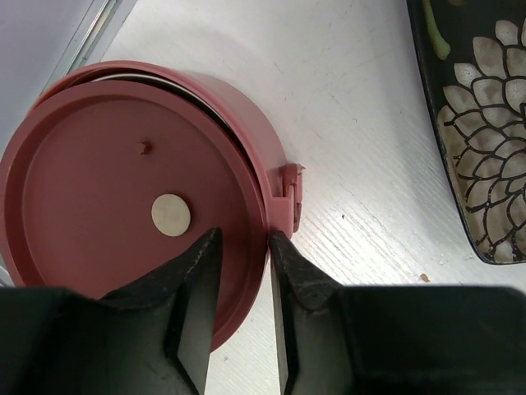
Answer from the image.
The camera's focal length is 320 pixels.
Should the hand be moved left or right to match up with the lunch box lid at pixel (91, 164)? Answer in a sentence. Measured against the claw, the lunch box lid at pixel (91, 164) lies left.
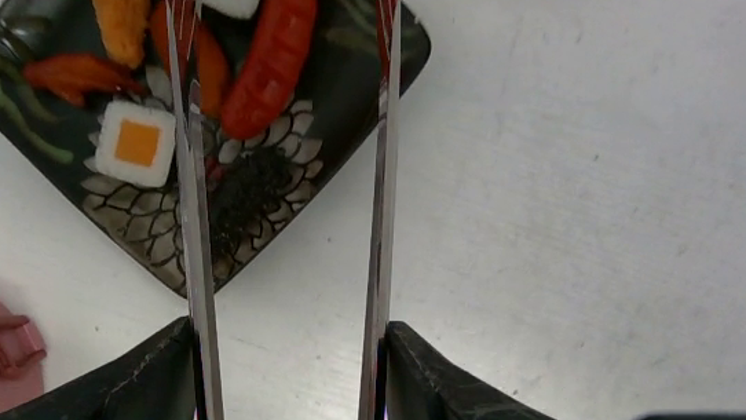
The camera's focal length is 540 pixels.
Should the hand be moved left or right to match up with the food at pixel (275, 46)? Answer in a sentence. Measured against the claw, the food at pixel (275, 46) lies left.
